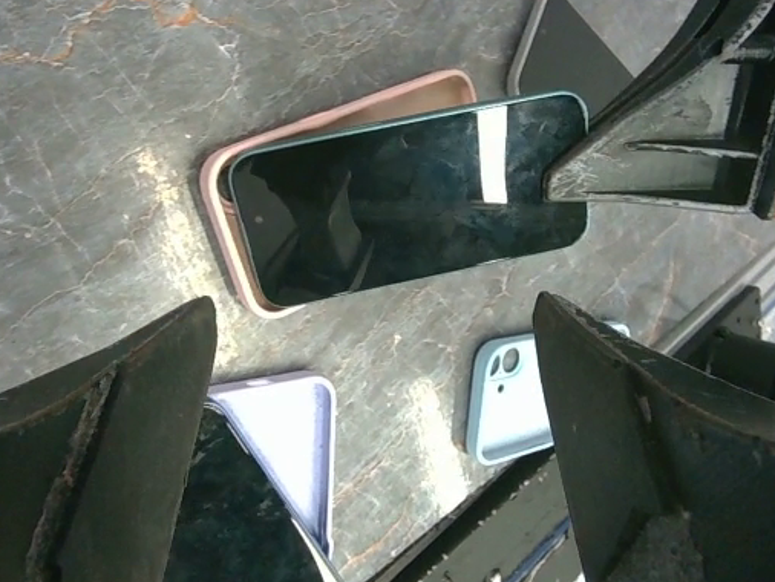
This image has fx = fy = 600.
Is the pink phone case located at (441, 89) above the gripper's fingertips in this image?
Yes.
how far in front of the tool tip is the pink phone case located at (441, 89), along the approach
175 mm.
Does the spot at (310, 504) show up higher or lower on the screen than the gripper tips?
Lower.
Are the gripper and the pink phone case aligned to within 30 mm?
No.
